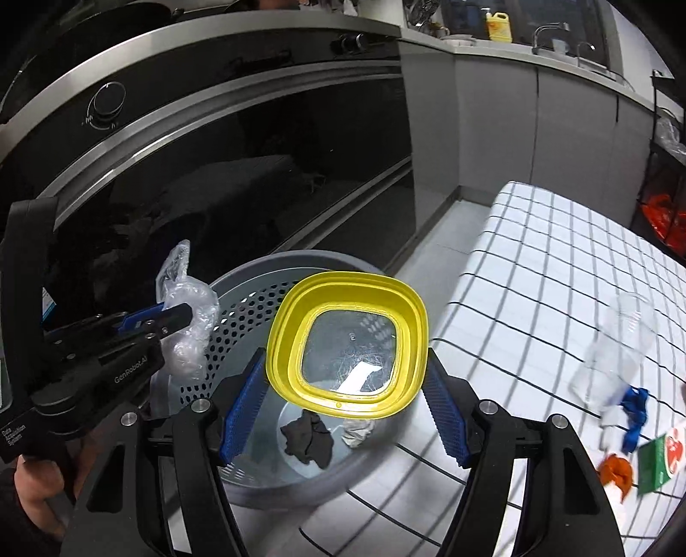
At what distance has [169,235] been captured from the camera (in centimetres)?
28.9

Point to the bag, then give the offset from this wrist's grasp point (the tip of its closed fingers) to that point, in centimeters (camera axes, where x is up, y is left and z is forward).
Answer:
(203, 321), offset (1.4, 11.0, 5.3)

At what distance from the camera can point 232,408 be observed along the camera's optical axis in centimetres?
7.2

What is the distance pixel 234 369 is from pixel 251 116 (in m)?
0.36

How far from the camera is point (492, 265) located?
0.868 ft

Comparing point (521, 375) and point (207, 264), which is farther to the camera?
point (207, 264)

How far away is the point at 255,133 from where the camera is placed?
323mm

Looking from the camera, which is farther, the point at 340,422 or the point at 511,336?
the point at 340,422

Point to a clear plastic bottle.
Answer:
[618, 356]

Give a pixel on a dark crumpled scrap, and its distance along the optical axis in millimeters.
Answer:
(309, 441), 352 millimeters

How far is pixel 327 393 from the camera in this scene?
10.8 cm

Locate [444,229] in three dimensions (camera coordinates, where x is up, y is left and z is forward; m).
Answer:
(0.268, -0.422, 1.037)

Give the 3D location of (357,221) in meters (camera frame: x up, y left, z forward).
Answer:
(0.166, -0.030, 0.605)

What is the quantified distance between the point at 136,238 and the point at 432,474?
39.2cm

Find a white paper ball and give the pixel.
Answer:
(358, 431)

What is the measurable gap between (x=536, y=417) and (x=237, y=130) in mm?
469

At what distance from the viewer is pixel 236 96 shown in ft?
0.90

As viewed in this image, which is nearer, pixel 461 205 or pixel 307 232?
pixel 307 232

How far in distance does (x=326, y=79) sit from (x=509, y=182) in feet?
1.28

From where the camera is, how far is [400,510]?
12.5 cm

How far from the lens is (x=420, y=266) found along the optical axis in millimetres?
908

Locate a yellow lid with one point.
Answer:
(296, 326)

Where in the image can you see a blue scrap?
(635, 407)
